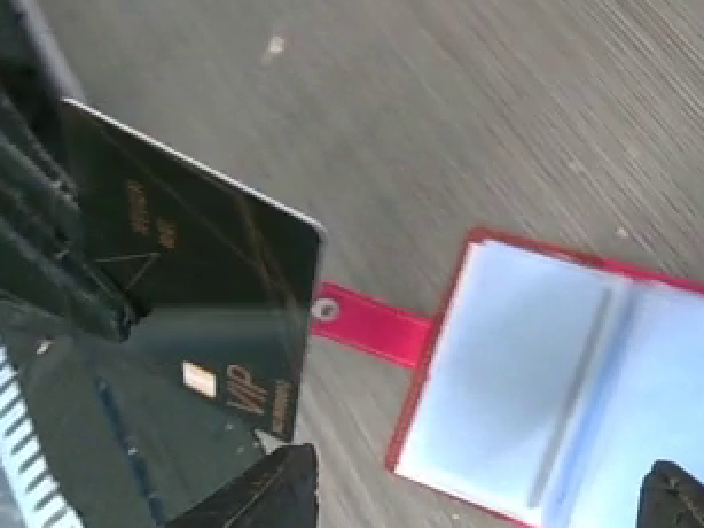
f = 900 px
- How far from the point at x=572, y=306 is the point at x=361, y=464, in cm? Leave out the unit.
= 10.7
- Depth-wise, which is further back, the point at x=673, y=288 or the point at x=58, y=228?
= point at x=673, y=288
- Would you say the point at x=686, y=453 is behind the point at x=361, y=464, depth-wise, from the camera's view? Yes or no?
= No.
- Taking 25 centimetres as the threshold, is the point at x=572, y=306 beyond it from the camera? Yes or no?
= Yes.
